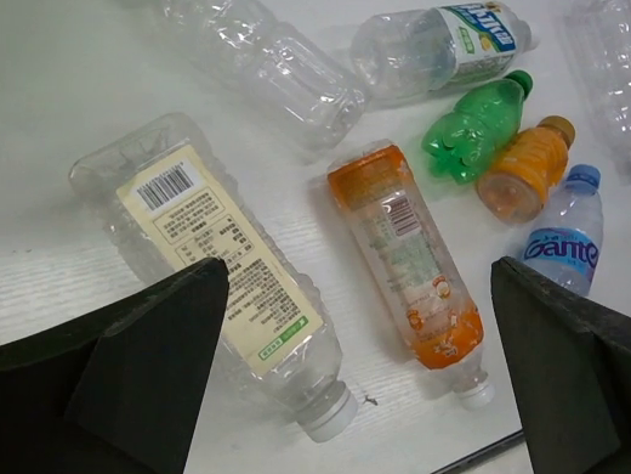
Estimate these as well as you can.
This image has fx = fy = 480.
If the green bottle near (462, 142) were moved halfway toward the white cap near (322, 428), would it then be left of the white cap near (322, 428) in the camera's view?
No.
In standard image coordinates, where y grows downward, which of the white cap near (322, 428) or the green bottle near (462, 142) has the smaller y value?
The green bottle.
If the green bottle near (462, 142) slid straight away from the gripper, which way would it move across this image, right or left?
Right.
